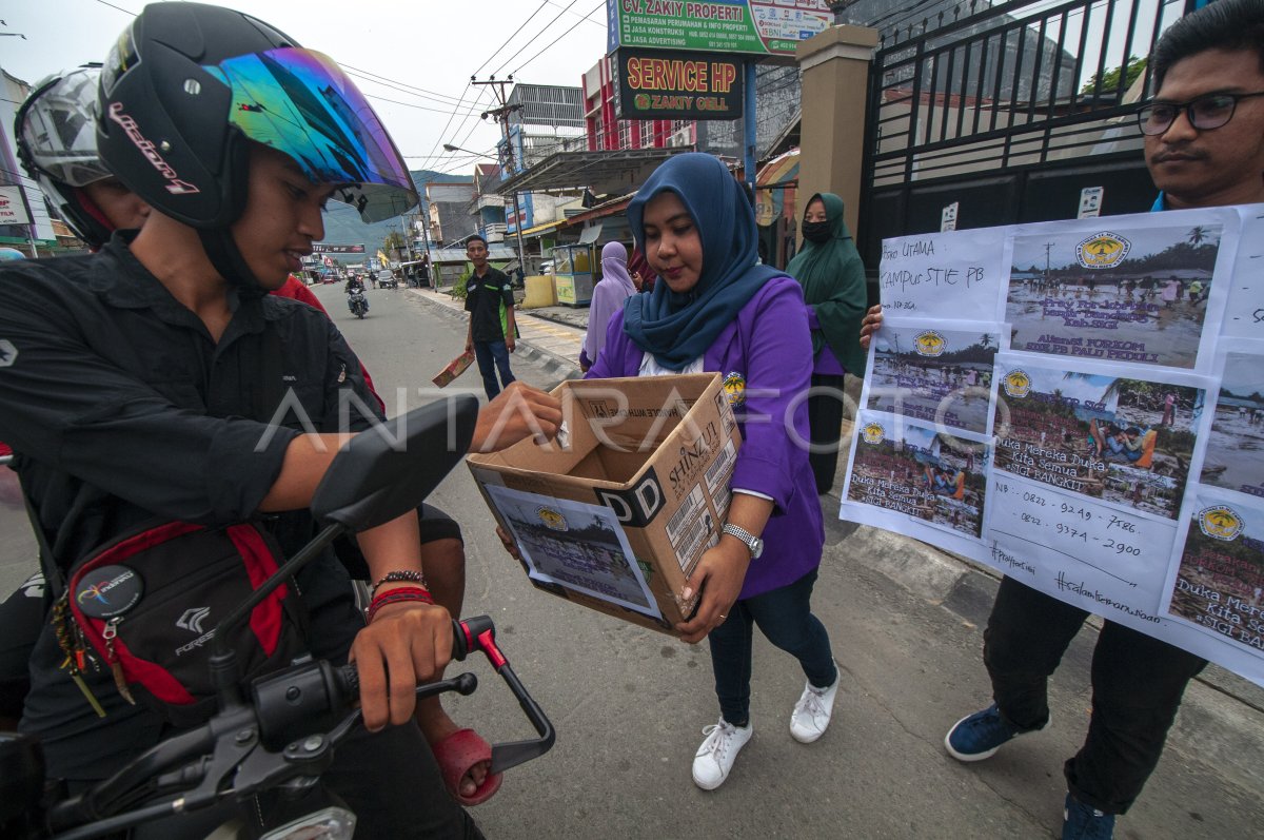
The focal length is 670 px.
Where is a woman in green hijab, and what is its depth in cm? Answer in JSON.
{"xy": [829, 324], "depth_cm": 302.3}
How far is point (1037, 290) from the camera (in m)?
1.504
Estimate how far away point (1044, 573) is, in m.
1.553
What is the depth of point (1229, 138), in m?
1.286
